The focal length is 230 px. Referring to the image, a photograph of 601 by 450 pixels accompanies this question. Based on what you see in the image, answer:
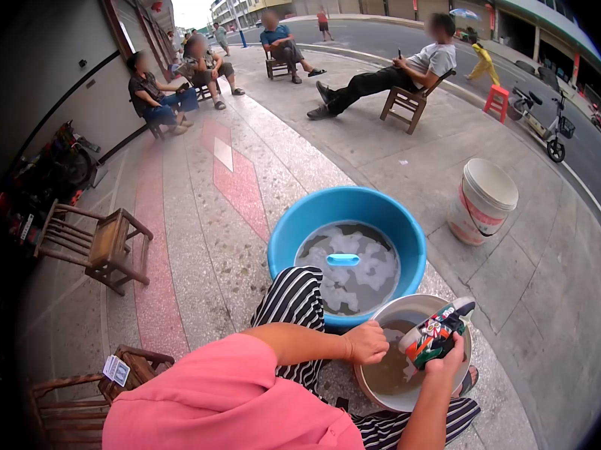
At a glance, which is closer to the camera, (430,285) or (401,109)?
(430,285)

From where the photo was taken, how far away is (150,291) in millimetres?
1009

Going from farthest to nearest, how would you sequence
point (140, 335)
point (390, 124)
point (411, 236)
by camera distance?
point (390, 124), point (140, 335), point (411, 236)

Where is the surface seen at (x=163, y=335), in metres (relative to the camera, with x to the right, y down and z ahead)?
(-0.646, 0.518, 0.854)

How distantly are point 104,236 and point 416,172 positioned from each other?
1828 millimetres

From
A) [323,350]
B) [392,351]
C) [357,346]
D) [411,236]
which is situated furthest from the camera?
[411,236]

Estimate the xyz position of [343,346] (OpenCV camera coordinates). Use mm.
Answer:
(89, 248, 419)

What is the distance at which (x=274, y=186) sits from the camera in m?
1.30

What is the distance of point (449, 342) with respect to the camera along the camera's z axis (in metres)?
0.35

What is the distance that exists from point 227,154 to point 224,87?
179.4 cm

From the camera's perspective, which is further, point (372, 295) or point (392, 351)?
point (372, 295)

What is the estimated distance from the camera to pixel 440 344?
36.9 centimetres

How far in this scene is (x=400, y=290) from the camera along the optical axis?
784 mm

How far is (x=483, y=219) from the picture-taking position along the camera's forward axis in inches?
29.97

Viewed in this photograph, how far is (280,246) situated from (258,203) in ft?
1.54

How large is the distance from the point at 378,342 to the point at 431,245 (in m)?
0.72

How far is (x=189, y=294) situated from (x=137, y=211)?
96.5cm

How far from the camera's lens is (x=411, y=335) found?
0.42 m

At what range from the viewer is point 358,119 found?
1777 millimetres

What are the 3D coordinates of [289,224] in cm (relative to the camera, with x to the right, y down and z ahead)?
(-4.0, -0.2, 85.6)

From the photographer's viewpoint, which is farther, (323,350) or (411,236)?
(411,236)

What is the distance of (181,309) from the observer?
3.036ft

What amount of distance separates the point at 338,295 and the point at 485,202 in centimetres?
73.3
